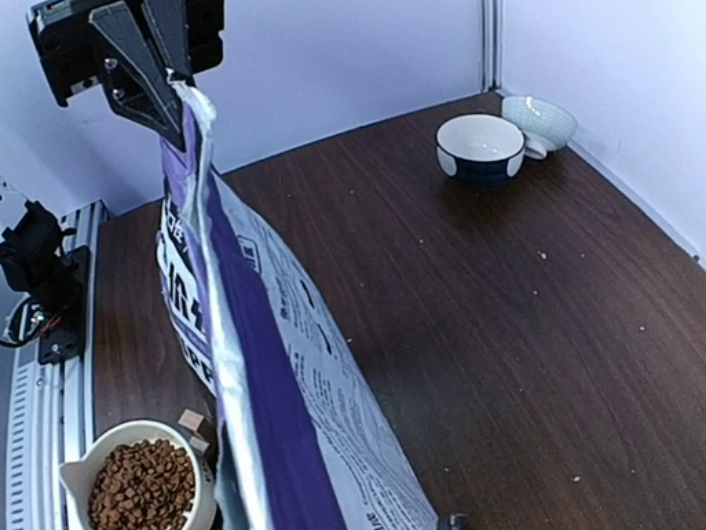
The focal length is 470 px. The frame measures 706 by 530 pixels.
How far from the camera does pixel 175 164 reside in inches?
8.33

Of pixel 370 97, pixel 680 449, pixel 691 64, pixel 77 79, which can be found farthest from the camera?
pixel 370 97

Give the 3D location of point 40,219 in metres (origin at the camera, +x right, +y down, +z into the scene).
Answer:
(-0.363, -0.057, 0.459)

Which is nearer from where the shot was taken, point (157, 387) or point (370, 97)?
point (157, 387)

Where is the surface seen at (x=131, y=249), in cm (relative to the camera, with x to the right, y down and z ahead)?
(-30.9, -2.3, 60.3)

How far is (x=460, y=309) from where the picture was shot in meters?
0.47

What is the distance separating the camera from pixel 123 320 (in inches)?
20.33

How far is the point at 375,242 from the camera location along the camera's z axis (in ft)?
1.78

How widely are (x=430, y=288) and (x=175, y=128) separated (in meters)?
0.35

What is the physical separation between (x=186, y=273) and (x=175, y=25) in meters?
0.12

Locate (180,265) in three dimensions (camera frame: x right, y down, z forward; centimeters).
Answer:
(-8.1, 0.0, 21.1)

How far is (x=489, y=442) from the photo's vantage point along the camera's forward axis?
367mm

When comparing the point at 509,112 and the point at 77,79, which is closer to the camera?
the point at 77,79

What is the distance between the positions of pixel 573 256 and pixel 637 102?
23.7 centimetres

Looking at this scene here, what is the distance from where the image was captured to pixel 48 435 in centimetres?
41.4

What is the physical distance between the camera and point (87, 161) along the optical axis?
65.3cm

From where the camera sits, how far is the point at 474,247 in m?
0.52

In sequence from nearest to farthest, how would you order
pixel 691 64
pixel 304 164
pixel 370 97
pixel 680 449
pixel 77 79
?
pixel 77 79 < pixel 680 449 < pixel 691 64 < pixel 304 164 < pixel 370 97

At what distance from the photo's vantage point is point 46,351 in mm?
484

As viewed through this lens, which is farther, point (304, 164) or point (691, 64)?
point (304, 164)

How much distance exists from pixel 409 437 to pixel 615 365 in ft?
0.70

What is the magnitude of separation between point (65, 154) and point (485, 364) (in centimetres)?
67.0

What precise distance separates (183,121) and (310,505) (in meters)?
0.14
